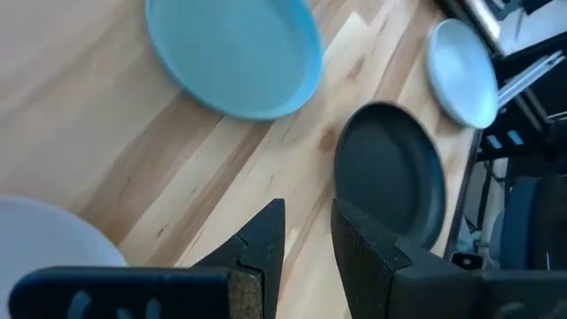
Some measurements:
<question>Now find how far the point at [293, 213] is from the point at [391, 157]. (in m)</question>
<answer>0.170 m</answer>
<question>How far into the scene is the point at [293, 213], counting from the camera in m?</question>
<answer>0.296 m</answer>
<question>With the point at [66, 65] as zero, what's the depth of the point at [321, 108] in m?</question>
<answer>0.124 m</answer>
